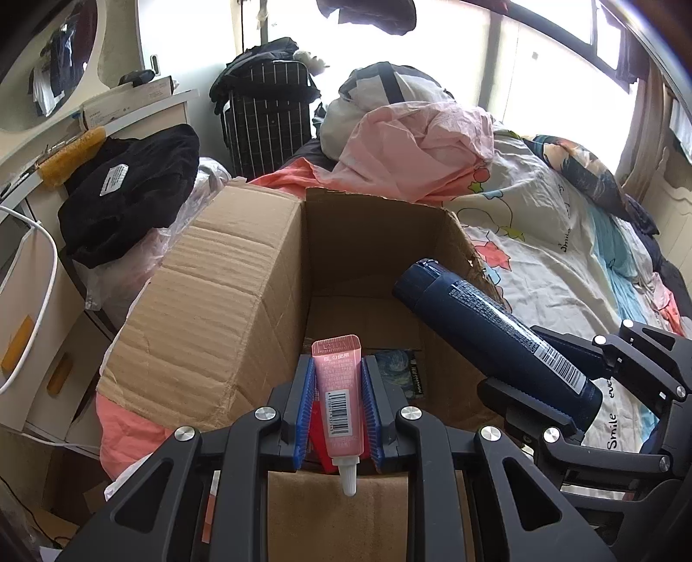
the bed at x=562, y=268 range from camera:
42.3 cm.
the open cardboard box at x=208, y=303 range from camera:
16.0 cm.
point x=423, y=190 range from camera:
51.8 cm.
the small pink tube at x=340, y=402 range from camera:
11.0 cm.
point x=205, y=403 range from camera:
12.2 cm.
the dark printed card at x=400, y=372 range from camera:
28.9 cm.
